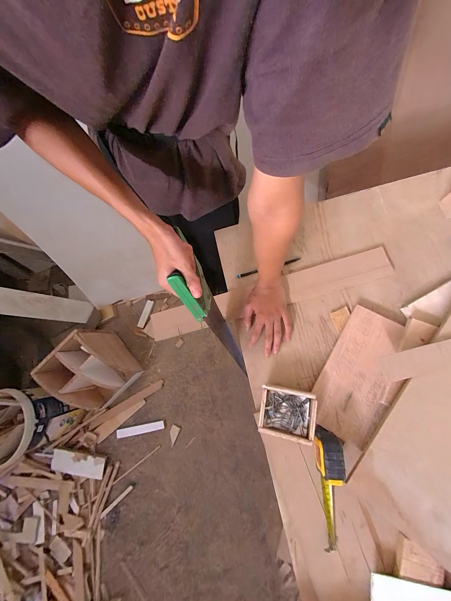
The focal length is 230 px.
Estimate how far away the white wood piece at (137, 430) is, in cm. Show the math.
Edge pixels: (116, 434), (164, 424)
Real size ≈ 27.8 cm
Apparent size = √((164 - 116)² + (434 - 424)²) = 49 px
Depth = focal length · real size / apparent size = 230 · 27.8 / 49 = 130.5 cm
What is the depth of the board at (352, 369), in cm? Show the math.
Edge pixels: (391, 320), (333, 432)
Real size ≈ 27.8 cm
Apparent size = √((391 - 333)² + (432 - 320)²) = 126 px
Depth = focal length · real size / apparent size = 230 · 27.8 / 126 = 50.7 cm
